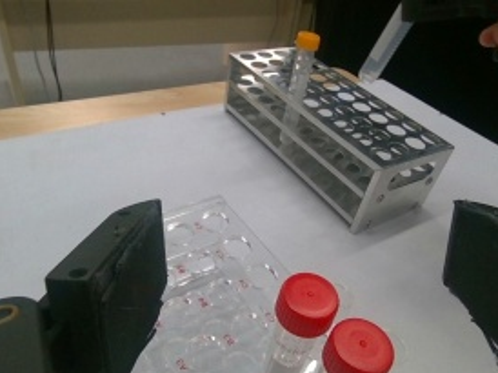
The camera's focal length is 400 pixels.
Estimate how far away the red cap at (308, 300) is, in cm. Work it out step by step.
Actual span ~ 2.2 cm
Edge pixels: (297, 335), (317, 275)
Apparent span = sqrt((317 - 297)**2 + (335 - 275)**2) = 63 px
Distance from the camera = focal length * actual span / apparent span = 400 * 2.2 / 63 = 14.0 cm
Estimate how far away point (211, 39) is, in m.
1.670
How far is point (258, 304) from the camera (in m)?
0.200
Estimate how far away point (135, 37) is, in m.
1.513
